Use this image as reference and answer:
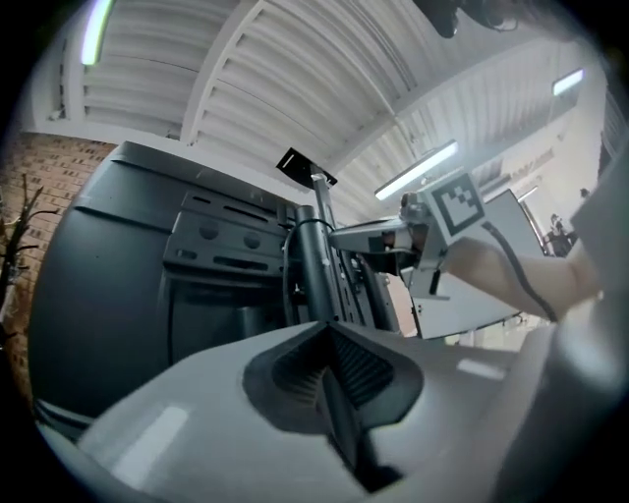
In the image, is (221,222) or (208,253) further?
(221,222)

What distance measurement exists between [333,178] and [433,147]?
196.6 cm

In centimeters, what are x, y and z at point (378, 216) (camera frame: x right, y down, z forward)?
(116.5, -65.7, 278.6)

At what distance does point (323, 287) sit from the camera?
226mm

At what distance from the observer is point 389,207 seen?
2619 millimetres

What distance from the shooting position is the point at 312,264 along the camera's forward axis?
24.1 cm

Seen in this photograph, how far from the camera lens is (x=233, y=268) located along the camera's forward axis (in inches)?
7.15

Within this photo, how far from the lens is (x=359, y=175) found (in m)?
1.838

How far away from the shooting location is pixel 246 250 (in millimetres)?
207

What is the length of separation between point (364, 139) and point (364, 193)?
981 mm

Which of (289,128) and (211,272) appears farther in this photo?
(289,128)

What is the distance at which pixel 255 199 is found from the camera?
38.2 centimetres

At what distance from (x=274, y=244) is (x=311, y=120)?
1.511m

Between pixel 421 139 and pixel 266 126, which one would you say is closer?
pixel 266 126

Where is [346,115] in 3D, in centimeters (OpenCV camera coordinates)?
(25.5, -129.9, 113.0)

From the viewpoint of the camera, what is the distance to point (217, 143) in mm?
1119

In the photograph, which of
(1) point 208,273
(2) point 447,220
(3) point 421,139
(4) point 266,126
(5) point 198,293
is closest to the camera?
(2) point 447,220

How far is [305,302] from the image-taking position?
0.268 metres

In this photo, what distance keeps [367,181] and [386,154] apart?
461 mm

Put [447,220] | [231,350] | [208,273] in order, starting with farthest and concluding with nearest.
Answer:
[208,273]
[447,220]
[231,350]

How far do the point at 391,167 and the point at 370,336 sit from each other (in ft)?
7.372

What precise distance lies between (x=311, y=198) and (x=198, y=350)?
6.258ft

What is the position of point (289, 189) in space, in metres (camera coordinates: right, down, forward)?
(-0.363, -0.725, 1.678)
